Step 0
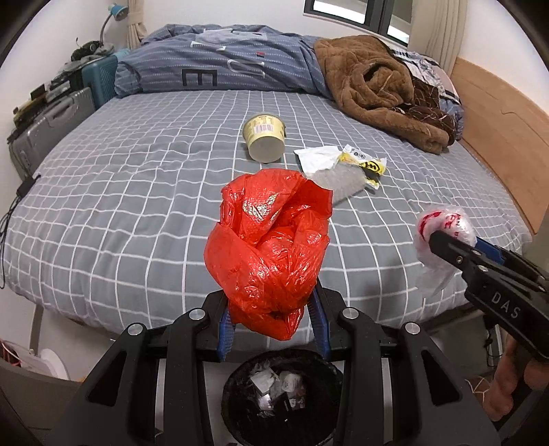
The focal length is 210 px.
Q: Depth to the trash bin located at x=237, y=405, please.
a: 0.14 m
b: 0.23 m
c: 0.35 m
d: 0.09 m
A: c
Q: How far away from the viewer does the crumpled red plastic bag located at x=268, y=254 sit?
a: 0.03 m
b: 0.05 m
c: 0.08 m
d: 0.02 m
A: c
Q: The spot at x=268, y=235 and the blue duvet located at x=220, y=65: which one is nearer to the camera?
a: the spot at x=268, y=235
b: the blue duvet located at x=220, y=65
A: a
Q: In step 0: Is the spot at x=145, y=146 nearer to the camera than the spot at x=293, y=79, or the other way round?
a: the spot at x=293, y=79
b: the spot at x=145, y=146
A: b
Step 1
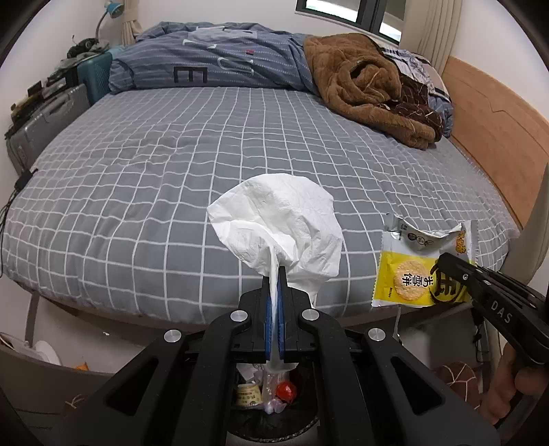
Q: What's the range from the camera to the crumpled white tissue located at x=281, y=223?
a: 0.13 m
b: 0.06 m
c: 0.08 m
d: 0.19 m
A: a
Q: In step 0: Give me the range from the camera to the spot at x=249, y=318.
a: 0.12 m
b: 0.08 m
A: b
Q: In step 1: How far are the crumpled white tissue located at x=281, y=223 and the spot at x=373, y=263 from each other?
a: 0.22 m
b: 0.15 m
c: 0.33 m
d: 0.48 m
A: a
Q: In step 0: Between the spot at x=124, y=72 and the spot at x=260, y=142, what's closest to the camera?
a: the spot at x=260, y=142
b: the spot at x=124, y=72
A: a
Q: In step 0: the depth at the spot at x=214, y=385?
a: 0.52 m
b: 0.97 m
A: a
